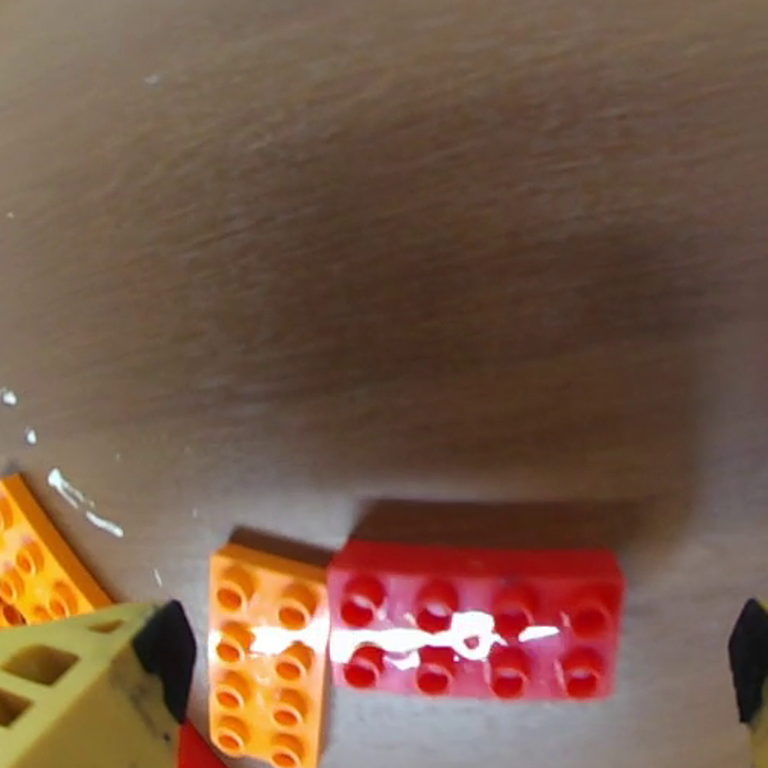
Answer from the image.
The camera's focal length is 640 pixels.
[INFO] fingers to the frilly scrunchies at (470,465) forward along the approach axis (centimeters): can't see any frilly scrunchies
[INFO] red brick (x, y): (479,621)
